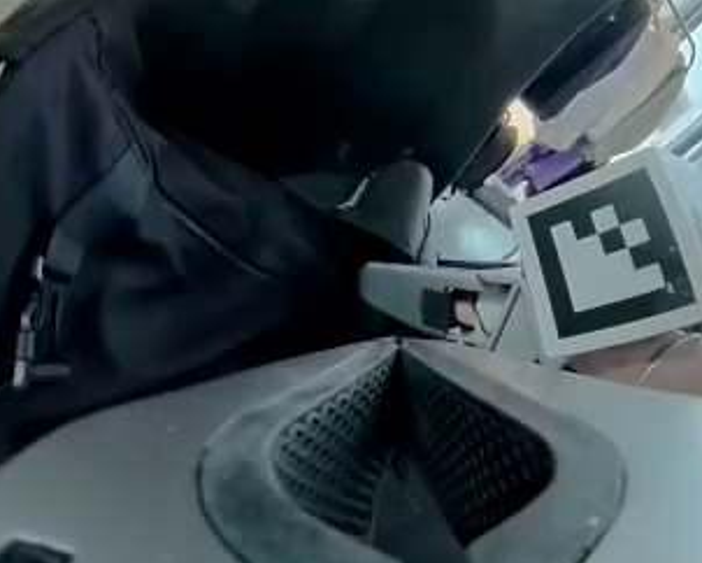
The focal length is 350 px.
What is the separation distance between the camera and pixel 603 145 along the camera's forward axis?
1252mm

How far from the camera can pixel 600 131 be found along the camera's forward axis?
1215 mm

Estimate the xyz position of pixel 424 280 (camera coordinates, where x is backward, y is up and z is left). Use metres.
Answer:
(-0.204, 0.000, -0.042)

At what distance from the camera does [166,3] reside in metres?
0.231

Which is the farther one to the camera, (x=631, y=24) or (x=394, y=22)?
(x=631, y=24)

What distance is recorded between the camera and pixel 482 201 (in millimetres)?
1749

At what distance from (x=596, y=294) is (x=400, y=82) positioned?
291 millimetres

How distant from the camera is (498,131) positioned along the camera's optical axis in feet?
4.743

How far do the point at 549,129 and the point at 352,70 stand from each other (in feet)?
4.798

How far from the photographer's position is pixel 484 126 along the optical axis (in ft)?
1.190

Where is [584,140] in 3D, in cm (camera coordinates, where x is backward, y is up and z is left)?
(-130.1, 59.0, -107.0)

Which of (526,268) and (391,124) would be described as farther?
(391,124)

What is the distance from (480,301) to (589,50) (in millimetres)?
1424

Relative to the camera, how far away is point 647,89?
1040 mm

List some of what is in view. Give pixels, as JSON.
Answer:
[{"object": "bag", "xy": [101, 252]}]

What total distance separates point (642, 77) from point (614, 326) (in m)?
1.667

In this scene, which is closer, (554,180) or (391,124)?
(391,124)

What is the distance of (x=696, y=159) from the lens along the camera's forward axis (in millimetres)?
1756
